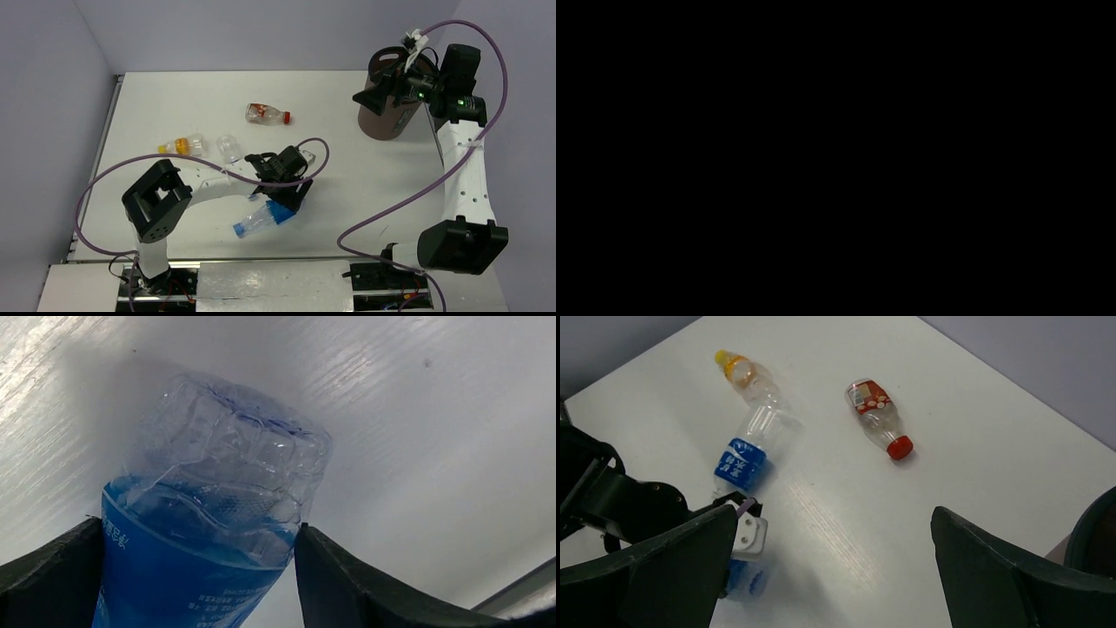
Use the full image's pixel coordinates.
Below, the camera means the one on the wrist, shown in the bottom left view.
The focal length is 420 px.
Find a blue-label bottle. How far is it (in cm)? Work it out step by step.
Pixel: (219, 482)
Edge pixels: (104, 542), (260, 600)
Apparent size = √((260 − 104)² + (600 − 542)²) = 166 px
Actual size ≈ 5.3 cm
Depth = focal length × actual size ÷ apparent size = 420 × 5.3 ÷ 166 = 13.4 cm
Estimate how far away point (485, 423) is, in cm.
17.5
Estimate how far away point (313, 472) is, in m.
0.171
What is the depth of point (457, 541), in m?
0.201
